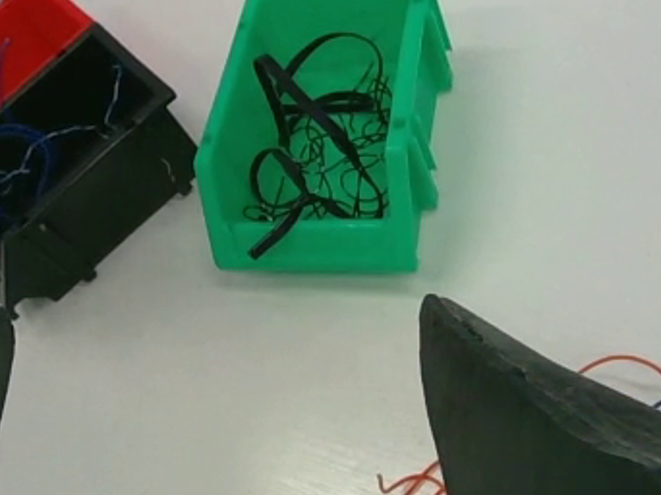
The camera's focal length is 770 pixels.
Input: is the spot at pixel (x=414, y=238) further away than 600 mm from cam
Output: No.
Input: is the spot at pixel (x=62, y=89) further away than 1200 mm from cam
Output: No.
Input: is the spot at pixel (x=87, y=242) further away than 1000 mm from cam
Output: No.
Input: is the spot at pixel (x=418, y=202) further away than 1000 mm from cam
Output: No.
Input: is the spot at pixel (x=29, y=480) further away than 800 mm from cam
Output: No.
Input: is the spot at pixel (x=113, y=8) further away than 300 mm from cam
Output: Yes.
